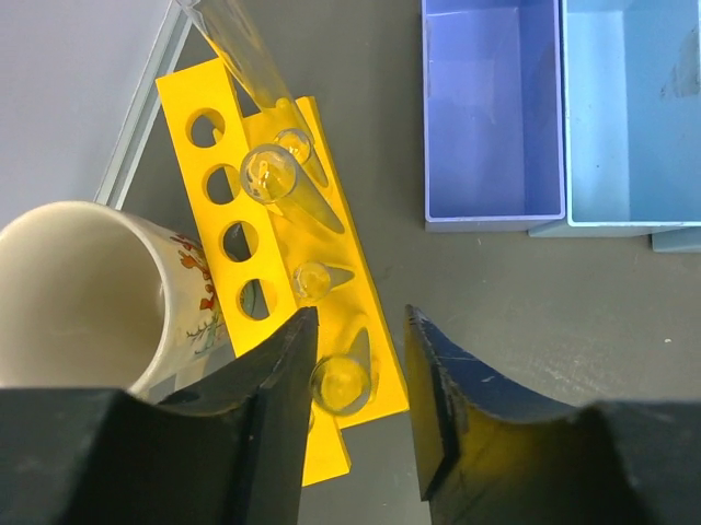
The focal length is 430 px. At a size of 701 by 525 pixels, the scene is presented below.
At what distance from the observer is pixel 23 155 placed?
0.30 meters

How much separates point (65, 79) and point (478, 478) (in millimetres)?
371

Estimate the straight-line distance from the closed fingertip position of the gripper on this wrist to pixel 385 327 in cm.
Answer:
14.5

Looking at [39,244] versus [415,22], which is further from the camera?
[415,22]

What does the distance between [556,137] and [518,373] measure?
160 millimetres

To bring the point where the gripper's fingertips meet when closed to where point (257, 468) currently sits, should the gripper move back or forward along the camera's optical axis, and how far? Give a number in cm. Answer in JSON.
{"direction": "back", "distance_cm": 8.0}

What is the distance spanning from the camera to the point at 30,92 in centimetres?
28.3

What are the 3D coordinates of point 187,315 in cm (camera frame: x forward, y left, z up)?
(19.2, 7.6, -2.4)

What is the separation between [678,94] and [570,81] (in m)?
0.07

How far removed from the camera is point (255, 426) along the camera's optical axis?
0.221ft

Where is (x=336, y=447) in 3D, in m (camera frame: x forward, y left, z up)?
(0.213, 0.010, -0.093)

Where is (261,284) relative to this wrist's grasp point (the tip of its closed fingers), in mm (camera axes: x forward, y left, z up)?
(72, 50, 8)

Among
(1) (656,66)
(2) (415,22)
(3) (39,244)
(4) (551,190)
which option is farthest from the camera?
(2) (415,22)

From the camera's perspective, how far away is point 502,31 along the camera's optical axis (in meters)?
0.30

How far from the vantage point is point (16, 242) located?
0.19m

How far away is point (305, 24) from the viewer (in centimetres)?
32.0

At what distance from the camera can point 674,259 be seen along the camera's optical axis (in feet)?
0.96

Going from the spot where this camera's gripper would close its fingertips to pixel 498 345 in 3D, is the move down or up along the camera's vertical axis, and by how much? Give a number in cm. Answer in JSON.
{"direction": "down", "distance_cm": 3.8}

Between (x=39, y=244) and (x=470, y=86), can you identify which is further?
(x=470, y=86)

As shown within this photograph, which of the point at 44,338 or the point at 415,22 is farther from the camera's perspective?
the point at 415,22

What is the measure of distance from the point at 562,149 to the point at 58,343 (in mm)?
280

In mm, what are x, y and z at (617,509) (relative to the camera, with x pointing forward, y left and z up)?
(31, -19, -18)

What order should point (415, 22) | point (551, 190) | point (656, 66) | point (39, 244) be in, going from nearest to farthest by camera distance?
point (39, 244)
point (551, 190)
point (656, 66)
point (415, 22)

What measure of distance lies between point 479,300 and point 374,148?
0.436 ft

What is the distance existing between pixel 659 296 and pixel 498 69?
194mm

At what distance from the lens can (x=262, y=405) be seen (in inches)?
2.84

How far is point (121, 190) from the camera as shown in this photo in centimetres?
36.6
